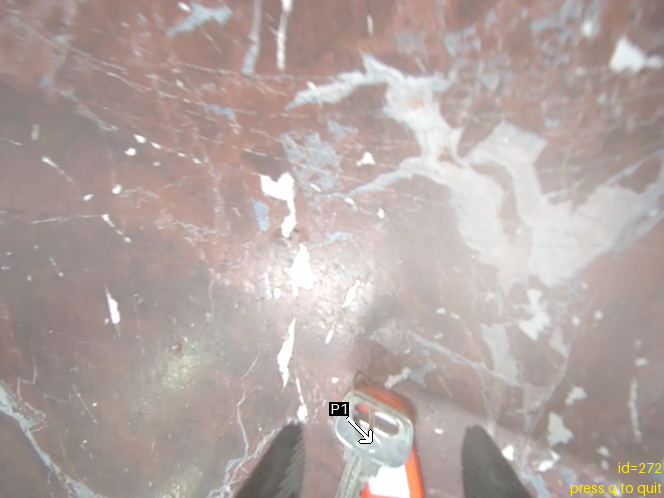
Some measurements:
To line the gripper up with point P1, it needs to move 0.001 m left.
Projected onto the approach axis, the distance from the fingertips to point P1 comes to 0.013 m.
